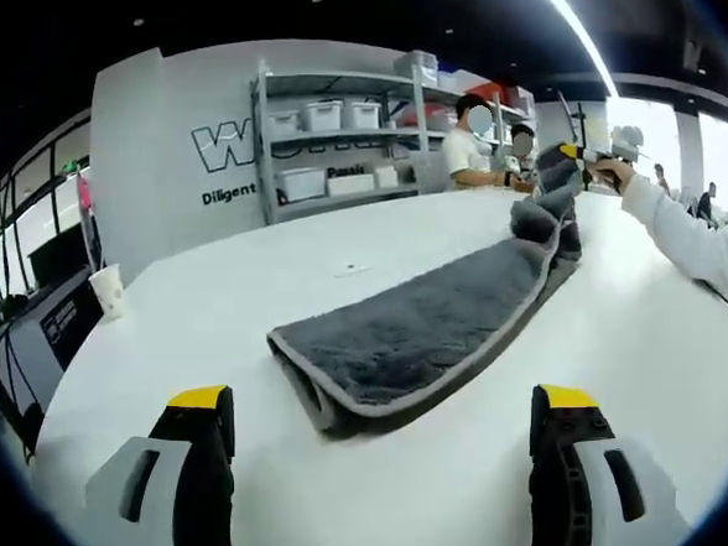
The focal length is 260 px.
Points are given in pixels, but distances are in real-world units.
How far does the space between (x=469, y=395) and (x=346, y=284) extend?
0.220 metres

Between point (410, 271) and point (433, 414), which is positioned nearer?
point (433, 414)

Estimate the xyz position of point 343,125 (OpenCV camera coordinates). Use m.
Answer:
(-0.200, -1.320, 2.090)

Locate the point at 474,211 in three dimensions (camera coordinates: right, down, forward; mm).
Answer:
(326, -185, 714)

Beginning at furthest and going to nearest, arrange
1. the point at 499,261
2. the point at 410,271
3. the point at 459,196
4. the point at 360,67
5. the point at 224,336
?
the point at 360,67 → the point at 459,196 → the point at 410,271 → the point at 499,261 → the point at 224,336

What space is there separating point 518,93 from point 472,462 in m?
5.921

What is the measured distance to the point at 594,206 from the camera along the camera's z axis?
0.773 metres

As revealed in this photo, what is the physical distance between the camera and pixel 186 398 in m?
0.076

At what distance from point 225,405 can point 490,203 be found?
95.5 cm

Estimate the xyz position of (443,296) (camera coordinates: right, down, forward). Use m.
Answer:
(0.073, 0.022, 0.232)

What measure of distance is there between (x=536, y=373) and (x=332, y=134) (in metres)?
2.152

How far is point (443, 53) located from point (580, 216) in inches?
146.97

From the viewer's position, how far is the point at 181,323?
0.275m

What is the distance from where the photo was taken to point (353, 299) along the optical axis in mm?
291

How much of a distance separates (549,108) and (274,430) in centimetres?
729.5

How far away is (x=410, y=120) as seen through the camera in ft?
9.269

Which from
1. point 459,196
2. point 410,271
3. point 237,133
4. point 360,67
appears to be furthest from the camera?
point 360,67

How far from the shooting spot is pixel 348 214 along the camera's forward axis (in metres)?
0.866

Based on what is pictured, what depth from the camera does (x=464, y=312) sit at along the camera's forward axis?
0.206 metres

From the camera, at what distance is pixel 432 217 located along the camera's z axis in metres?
0.672

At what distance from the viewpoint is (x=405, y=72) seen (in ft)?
7.556

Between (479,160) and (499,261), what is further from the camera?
(479,160)

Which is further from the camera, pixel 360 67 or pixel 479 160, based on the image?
pixel 360 67
